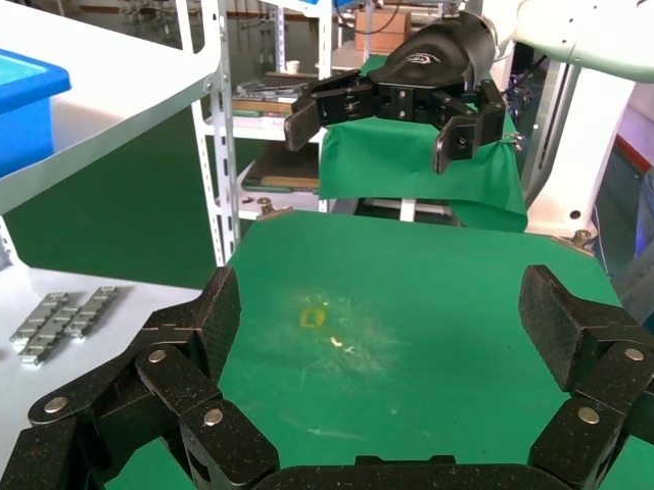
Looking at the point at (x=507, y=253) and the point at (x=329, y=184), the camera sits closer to the point at (x=507, y=253).
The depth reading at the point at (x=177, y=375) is ten centimetres.
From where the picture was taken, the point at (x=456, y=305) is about sixty-two centimetres away.
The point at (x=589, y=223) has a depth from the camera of one hundred ninety-two centimetres.
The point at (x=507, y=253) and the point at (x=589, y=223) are one hundred forty-six centimetres apart.
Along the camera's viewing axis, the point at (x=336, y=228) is seventy-nine centimetres out.
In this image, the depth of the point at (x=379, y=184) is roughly one hundred forty-five centimetres.
